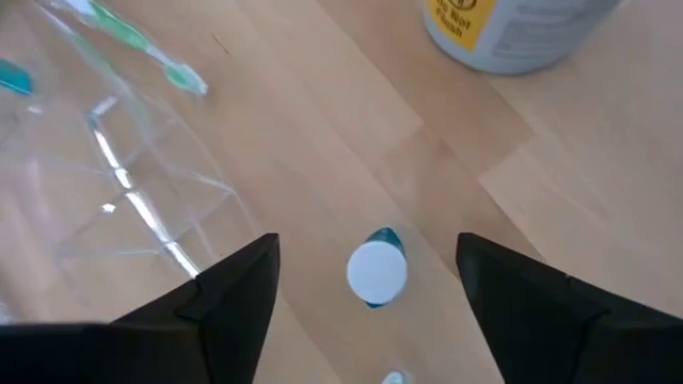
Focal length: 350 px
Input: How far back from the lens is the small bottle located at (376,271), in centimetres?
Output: 12.7 centimetres.
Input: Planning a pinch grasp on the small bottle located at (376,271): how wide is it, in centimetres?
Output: Looks like 2.5 centimetres.
